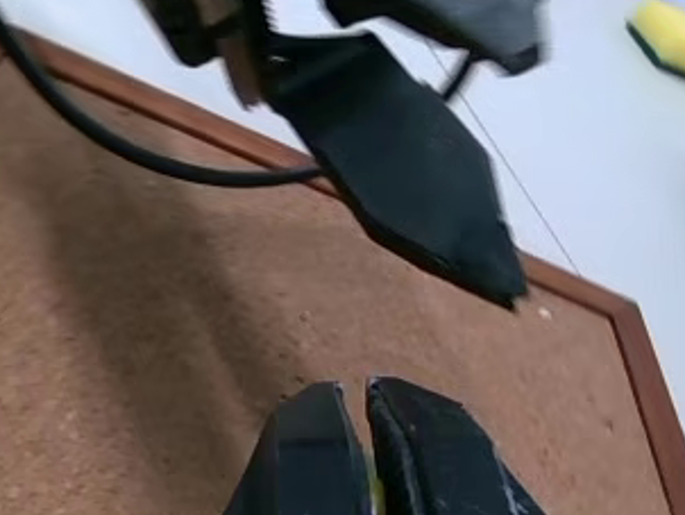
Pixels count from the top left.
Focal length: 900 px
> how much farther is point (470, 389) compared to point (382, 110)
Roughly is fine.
4 inches
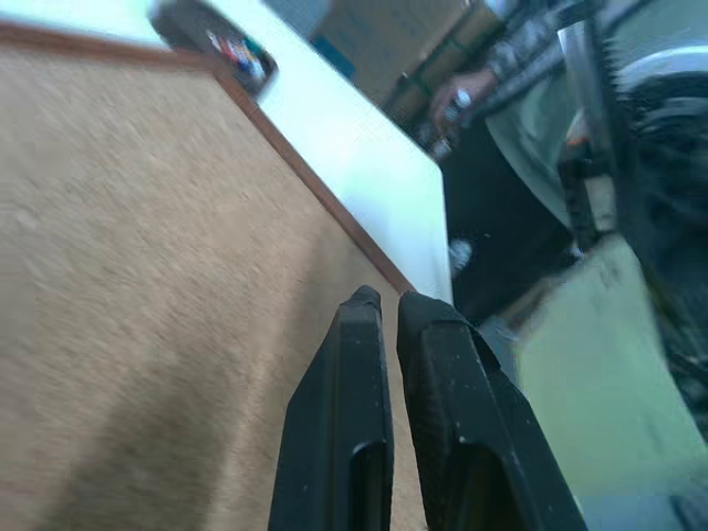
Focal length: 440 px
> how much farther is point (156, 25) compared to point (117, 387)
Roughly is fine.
7 inches
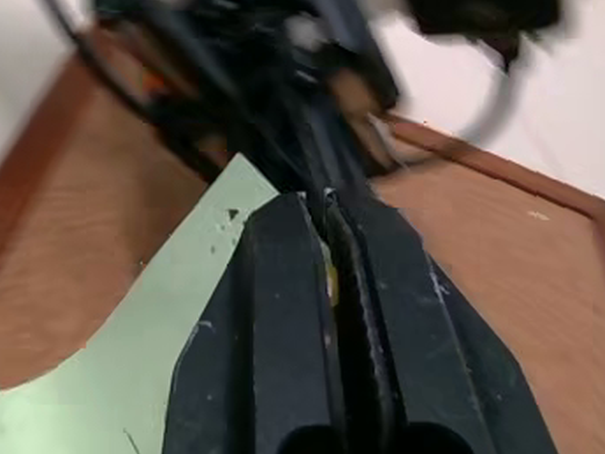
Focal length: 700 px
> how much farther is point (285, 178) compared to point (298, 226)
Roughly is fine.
3 inches
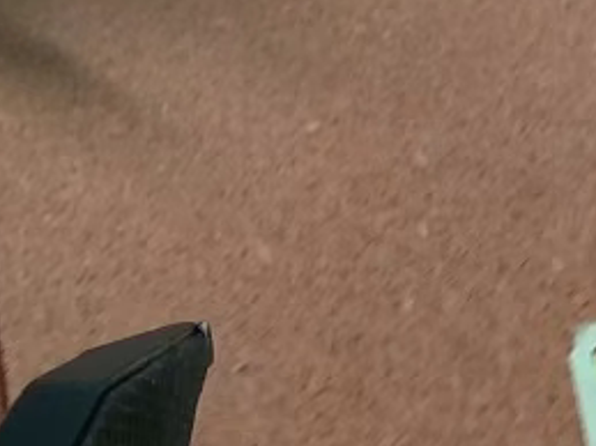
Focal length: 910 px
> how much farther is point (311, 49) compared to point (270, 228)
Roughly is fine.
2 inches
